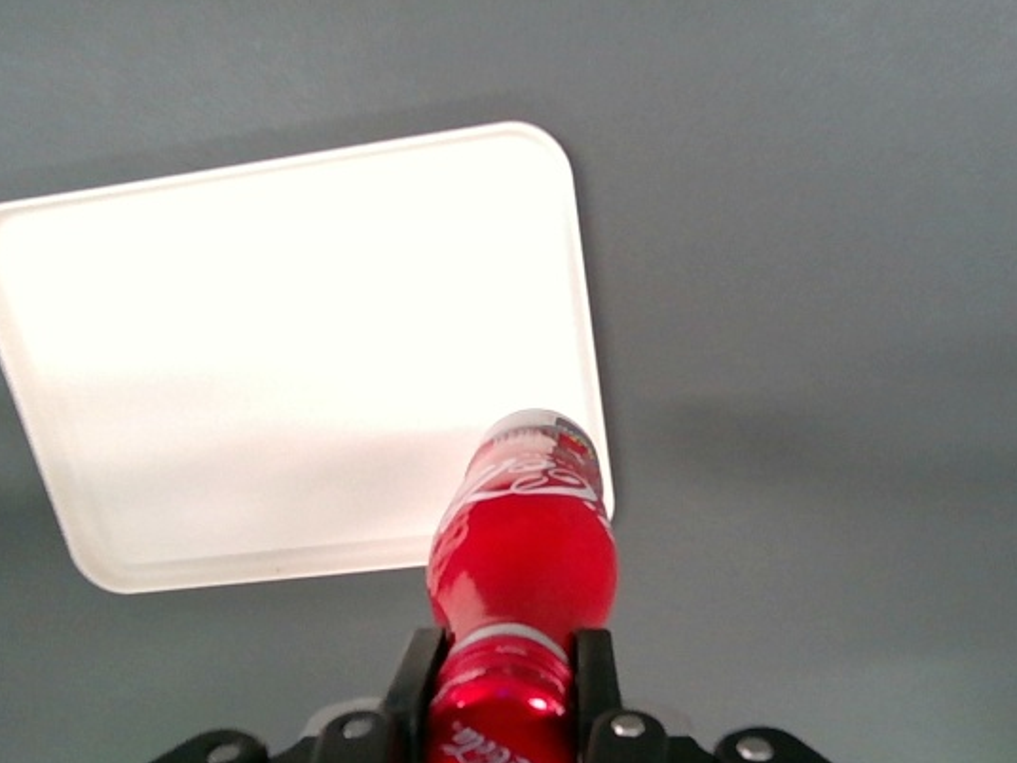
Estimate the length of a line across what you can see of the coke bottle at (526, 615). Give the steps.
Physical size ≈ 4.2 cm
Endpoints: (434, 615), (605, 616)
Apparent size = √((605 − 434)² + (616 − 615)²) = 171 px
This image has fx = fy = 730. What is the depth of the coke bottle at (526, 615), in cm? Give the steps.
Distance from the camera = focal length × physical size ÷ apparent size = 730 × 4.2 ÷ 171 = 17.9 cm
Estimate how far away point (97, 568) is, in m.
0.508
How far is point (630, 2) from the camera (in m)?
0.398
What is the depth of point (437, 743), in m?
0.129
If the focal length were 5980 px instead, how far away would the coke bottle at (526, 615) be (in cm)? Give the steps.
Distance from the camera = focal length × physical size ÷ apparent size = 5980 × 4.2 ÷ 171 = 146.9 cm
